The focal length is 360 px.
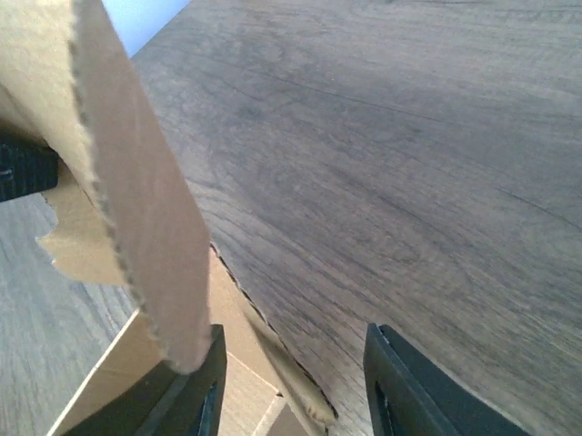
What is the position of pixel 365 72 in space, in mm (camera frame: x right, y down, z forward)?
(71, -137, 332)

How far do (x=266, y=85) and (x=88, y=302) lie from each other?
281mm

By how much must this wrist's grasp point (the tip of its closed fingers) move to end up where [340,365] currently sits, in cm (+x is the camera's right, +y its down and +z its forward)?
(2.9, 5.4, 11.6)

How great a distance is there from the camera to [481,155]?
24.2 cm

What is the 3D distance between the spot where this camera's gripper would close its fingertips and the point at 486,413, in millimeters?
50

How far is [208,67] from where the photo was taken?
1.502 feet

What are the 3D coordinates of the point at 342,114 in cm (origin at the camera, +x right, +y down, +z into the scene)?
(4.7, -9.2, 31.6)

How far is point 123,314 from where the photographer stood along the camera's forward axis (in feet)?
0.991

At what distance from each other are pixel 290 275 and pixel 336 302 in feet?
0.131

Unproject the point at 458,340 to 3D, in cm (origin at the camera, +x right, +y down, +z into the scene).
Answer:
(9.3, 6.7, 19.3)

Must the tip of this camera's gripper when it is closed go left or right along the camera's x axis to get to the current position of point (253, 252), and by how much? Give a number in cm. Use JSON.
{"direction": "left", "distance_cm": 3.0}

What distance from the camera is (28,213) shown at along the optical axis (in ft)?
1.492

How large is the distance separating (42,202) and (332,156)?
0.392m

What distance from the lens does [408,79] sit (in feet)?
1.004

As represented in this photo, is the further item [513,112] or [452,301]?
[513,112]

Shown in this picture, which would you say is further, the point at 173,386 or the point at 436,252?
the point at 436,252

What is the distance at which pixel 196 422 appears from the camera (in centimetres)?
7.7

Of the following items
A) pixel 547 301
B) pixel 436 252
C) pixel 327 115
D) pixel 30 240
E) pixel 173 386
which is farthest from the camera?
pixel 30 240

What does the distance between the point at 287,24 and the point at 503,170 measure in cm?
32.4

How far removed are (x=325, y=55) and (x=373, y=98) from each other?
0.095m

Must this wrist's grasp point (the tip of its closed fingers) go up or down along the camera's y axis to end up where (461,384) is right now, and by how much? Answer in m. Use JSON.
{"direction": "down", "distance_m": 0.052}

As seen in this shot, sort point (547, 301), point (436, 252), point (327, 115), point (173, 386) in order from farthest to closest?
point (327, 115) > point (436, 252) > point (547, 301) > point (173, 386)

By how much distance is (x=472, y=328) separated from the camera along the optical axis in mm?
193

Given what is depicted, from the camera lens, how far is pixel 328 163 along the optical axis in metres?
0.294

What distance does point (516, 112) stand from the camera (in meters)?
0.248

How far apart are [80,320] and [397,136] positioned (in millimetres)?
319

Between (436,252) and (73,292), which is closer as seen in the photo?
(436,252)
